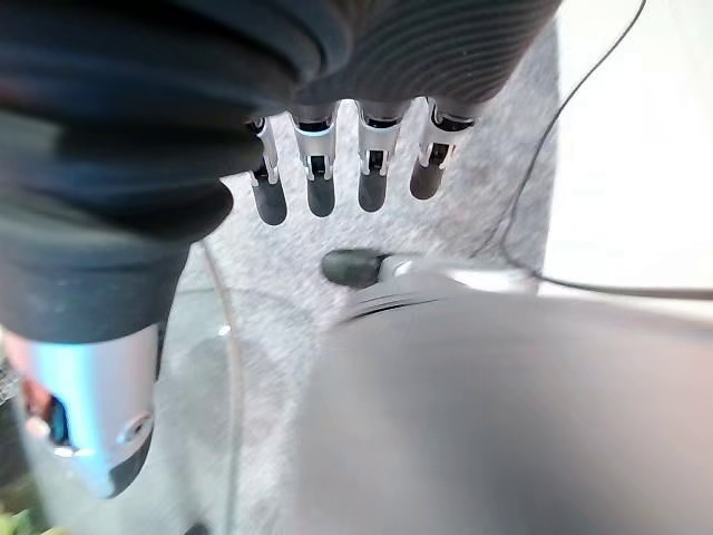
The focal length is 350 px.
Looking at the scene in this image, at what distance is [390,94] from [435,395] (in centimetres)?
10.5

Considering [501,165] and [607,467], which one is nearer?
[607,467]

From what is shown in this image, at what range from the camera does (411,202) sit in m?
0.63

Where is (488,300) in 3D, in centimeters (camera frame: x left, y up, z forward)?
(-7.5, -0.8, 17.6)

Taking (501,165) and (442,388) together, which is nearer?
(442,388)

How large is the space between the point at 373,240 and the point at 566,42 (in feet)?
1.57

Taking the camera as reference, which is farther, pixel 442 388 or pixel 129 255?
pixel 442 388

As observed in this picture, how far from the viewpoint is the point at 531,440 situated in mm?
111

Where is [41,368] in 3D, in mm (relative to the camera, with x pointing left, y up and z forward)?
(51, -14, 60)

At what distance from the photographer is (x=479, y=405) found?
0.12 meters

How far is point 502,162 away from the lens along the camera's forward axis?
0.62 m

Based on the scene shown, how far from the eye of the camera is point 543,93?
61.4 cm

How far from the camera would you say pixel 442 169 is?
16.3cm

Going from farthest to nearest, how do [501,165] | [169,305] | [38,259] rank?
[501,165]
[169,305]
[38,259]

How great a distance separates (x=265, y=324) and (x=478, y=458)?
1.906 feet

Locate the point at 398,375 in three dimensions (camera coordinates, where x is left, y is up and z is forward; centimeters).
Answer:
(-2.7, -4.1, 15.8)

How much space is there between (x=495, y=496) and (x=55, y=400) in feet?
0.36

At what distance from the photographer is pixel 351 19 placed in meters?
0.06

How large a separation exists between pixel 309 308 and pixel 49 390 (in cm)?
59.4

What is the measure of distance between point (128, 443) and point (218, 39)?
86 millimetres

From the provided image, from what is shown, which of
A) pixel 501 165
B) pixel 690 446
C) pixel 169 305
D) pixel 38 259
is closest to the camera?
pixel 38 259

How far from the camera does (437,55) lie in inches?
3.19

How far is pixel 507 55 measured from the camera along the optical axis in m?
0.09
